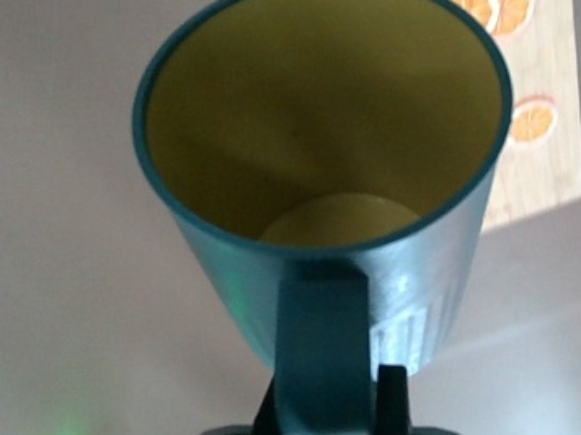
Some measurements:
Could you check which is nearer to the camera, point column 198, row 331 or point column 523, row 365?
point column 198, row 331
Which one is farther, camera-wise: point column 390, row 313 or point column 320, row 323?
point column 390, row 313
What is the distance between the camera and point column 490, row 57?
13.5 centimetres
